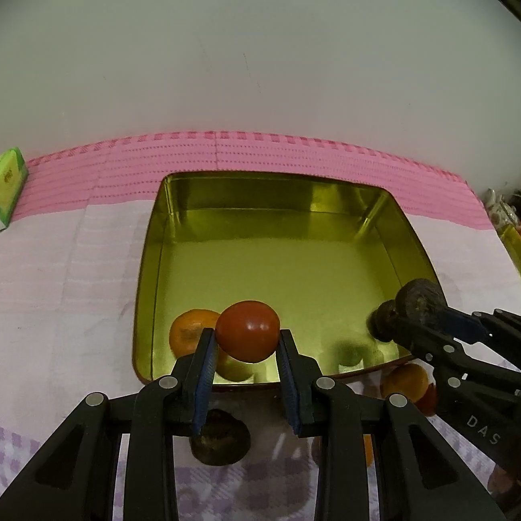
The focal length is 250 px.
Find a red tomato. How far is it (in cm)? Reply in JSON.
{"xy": [247, 330], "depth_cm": 10.6}
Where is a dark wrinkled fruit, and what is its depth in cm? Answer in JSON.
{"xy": [223, 442], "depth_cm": 11.7}
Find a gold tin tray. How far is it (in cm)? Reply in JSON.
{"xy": [323, 250], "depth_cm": 23.2}
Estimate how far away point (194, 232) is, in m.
0.229
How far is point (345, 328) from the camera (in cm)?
19.1
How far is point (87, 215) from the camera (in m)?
0.229
